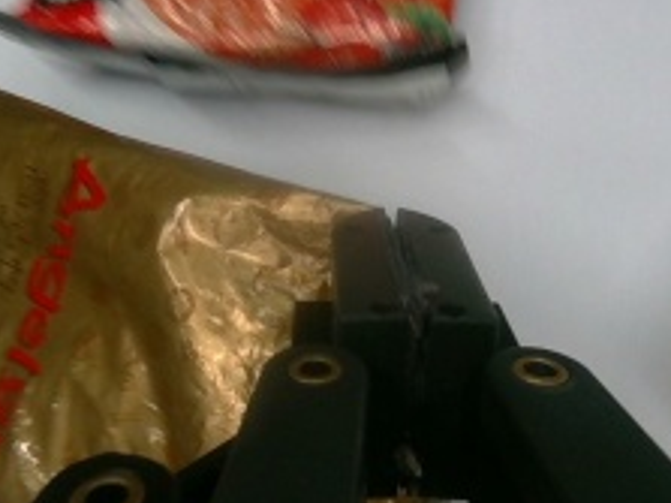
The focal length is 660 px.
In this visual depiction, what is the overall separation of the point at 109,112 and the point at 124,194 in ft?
0.398

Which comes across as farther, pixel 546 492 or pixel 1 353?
pixel 1 353

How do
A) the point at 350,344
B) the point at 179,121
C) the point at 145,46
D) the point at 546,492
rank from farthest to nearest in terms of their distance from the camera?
the point at 179,121 → the point at 145,46 → the point at 350,344 → the point at 546,492

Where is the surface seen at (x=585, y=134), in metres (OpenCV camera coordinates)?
(0.081, -0.038, 0.213)

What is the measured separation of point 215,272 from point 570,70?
168mm

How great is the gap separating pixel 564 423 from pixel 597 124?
0.568ft

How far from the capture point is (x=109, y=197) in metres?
0.120

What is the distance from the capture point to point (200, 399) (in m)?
0.099

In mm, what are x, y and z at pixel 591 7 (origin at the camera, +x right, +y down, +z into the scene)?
(94, -90, 240)

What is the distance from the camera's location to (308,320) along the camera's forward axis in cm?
9.2

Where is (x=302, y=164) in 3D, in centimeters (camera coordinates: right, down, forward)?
(-1.1, -2.8, 21.2)

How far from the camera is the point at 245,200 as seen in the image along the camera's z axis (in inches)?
4.54

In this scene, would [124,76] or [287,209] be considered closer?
[287,209]

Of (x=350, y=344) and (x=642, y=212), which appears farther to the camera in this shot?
(x=642, y=212)

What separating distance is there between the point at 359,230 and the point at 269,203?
2.0cm

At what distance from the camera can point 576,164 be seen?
20.8cm

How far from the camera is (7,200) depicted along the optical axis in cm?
13.6

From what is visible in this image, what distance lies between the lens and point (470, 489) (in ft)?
0.265

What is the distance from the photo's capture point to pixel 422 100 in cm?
22.2

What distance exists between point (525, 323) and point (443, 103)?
3.19 inches

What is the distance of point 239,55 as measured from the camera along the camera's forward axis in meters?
0.192

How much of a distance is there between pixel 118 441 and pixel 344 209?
54mm

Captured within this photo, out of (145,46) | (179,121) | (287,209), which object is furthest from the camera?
(179,121)
